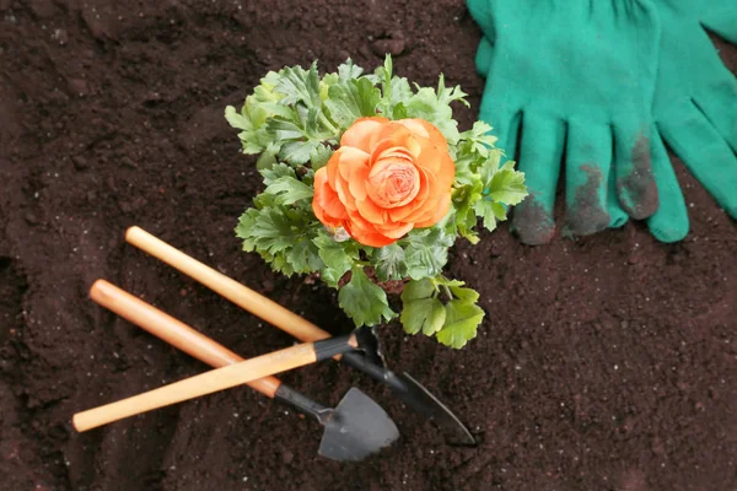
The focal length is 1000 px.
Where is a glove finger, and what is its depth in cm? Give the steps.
Location: (538, 178)
Edges: (533, 244), (543, 117)
Span in pixels = √((543 - 533)² + (244 - 117)²) = 127 px
Physical span ≈ 8.8 cm
Distance = focal length × physical span / span in pixels = 1000 × 8.8 / 127 = 69.3 cm
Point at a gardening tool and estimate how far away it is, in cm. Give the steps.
Location: (305, 333)
Edges: (128, 230), (474, 441)
Span in pixels = √((474 - 128)² + (441 - 230)²) = 405 px
Physical span ≈ 25.9 cm
Distance = focal length × physical span / span in pixels = 1000 × 25.9 / 405 = 64.0 cm
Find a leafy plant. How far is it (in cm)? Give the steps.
Location: (333, 254)
Edges: (257, 87), (483, 311)
Span in pixels = √((483 - 257)² + (311 - 87)²) = 318 px
Physical span ≈ 17.0 cm
Distance = focal length × physical span / span in pixels = 1000 × 17.0 / 318 = 53.5 cm
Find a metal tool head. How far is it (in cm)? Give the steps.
Location: (414, 397)
Edges: (348, 352), (475, 442)
Span in pixels = √((475 - 348)² + (442 - 352)²) = 156 px
Physical span ≈ 10.2 cm
Distance = focal length × physical span / span in pixels = 1000 × 10.2 / 156 = 65.4 cm
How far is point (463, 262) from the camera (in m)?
0.68
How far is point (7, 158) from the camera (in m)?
0.69
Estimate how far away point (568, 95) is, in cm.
69.2
